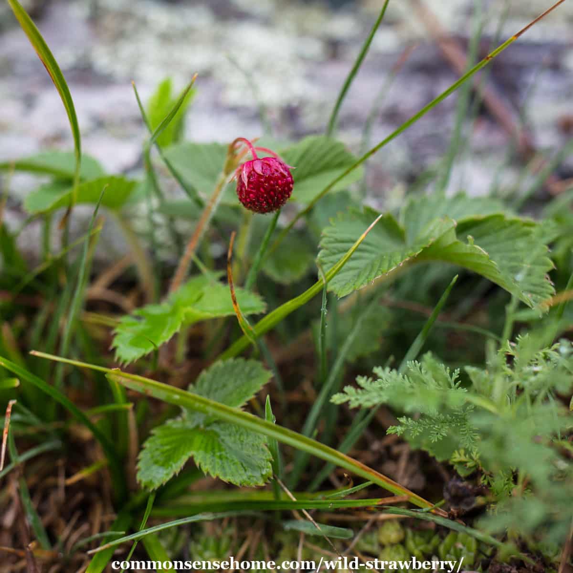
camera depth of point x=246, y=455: 5.5 in
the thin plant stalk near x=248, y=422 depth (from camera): 5.1 in
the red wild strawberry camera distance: 5.6 in
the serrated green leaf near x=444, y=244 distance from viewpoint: 5.7 in
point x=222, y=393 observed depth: 5.9 in
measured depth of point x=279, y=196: 5.7 in
